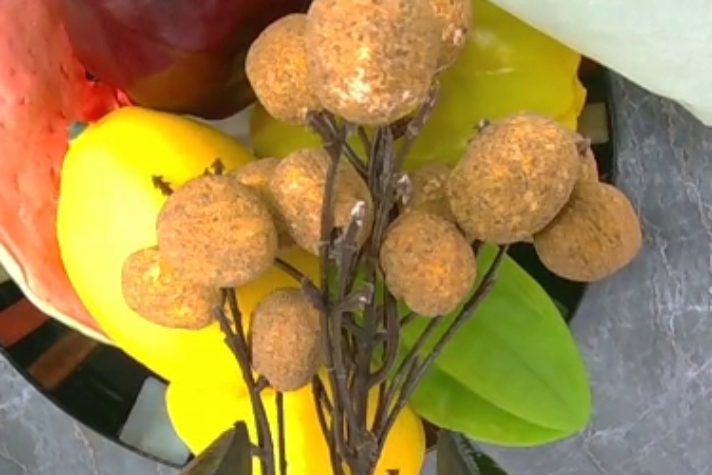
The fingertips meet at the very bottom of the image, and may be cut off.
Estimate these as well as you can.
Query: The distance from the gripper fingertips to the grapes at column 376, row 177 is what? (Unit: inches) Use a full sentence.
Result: Measured from the fingertips, the grapes at column 376, row 177 are 2.2 inches away.
